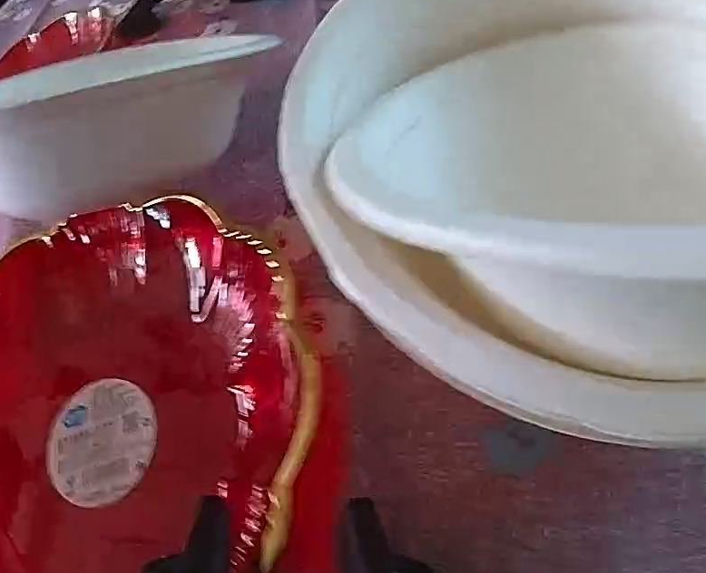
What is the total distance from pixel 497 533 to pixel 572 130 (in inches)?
4.55

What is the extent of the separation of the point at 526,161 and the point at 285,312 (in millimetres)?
81

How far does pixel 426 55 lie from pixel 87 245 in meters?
0.12

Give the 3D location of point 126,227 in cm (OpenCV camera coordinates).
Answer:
(-6.9, -2.0, 16.2)

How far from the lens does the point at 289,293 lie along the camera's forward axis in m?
0.14

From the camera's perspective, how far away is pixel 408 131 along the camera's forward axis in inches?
5.45

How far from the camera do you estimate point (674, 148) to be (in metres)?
0.15

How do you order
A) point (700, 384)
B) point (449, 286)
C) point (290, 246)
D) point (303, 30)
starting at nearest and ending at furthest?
point (700, 384) < point (449, 286) < point (290, 246) < point (303, 30)

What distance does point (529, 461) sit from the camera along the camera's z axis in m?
0.13

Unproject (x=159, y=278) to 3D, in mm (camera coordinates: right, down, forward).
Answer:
(-59, -3, 164)

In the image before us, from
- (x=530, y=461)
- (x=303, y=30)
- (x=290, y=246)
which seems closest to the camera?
(x=530, y=461)

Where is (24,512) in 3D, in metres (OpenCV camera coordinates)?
(-0.106, 0.072, 0.147)

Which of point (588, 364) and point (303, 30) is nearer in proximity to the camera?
point (588, 364)

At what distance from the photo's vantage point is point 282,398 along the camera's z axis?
0.429ft

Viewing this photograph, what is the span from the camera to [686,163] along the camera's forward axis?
0.476ft

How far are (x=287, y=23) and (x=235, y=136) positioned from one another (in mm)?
88

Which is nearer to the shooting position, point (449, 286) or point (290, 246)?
point (449, 286)

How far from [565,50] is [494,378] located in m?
0.13

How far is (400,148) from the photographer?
133mm

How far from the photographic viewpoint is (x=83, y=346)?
0.17 m

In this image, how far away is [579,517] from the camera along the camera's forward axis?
11.7 centimetres

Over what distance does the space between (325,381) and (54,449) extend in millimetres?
93

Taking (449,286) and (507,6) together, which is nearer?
(449,286)
